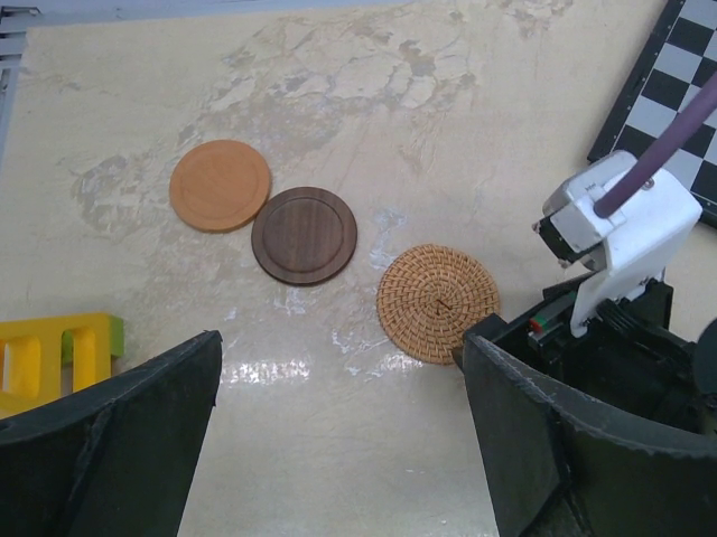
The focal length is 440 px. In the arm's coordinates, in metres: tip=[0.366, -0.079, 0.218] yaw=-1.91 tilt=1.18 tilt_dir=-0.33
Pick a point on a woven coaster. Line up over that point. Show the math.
Woven coaster: pixel (437, 291)
Going straight down, the gripper lands at: (359, 389)
Error right in the picture ≈ 0.063 m
Error up in the picture ≈ 0.077 m
Picture right, in the arm's axes = (cos(yaw), sin(yaw)) = (cos(-1.91), sin(-1.91)) = (-0.333, -0.943)
Picture up, in the arm's axes = (-sin(yaw), cos(yaw)) = (0.943, -0.333)
Move = error right × picture right + error up × picture up = 0.063 × (-0.333, -0.943) + 0.077 × (0.943, -0.333) = (0.052, -0.085) m
Target = tip + move = (0.366, -0.079) + (0.052, -0.085) = (0.418, -0.164) m
Length of the move = √(0.052² + (-0.085)²) = 0.100 m
Lined up already (within 0.02 m)? 0.100 ≥ 0.02, so no
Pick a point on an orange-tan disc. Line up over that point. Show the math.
Orange-tan disc: pixel (220, 184)
Going straight down, the gripper lands at: (359, 389)
Error right in the picture ≈ -0.123 m
Error up in the picture ≈ 0.175 m
Picture right, in the arm's axes = (cos(yaw), sin(yaw)) = (cos(-1.91), sin(-1.91)) = (-0.333, -0.943)
Picture up, in the arm's axes = (-sin(yaw), cos(yaw)) = (0.943, -0.333)
Move = error right × picture right + error up × picture up = -0.123 × (-0.333, -0.943) + 0.175 × (0.943, -0.333) = (0.206, 0.058) m
Target = tip + move = (0.366, -0.079) + (0.206, 0.058) = (0.572, -0.021) m
Length of the move = √(0.206² + 0.058²) = 0.214 m
Lined up already (within 0.02 m)? 0.214 ≥ 0.02, so no
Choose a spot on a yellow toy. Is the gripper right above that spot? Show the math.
Yellow toy: pixel (85, 340)
Going straight down, the gripper lands at: (359, 389)
Error right in the picture ≈ -0.195 m
Error up in the picture ≈ 0.031 m
Picture right, in the arm's axes = (cos(yaw), sin(yaw)) = (cos(-1.91), sin(-1.91)) = (-0.333, -0.943)
Picture up, in the arm's axes = (-sin(yaw), cos(yaw)) = (0.943, -0.333)
Move = error right × picture right + error up × picture up = -0.195 × (-0.333, -0.943) + 0.031 × (0.943, -0.333) = (0.094, 0.174) m
Target = tip + move = (0.366, -0.079) + (0.094, 0.174) = (0.460, 0.095) m
Length of the move = √(0.094² + 0.174²) = 0.198 m
Lined up (within 0.02 m)? 0.198 ≥ 0.02, so no
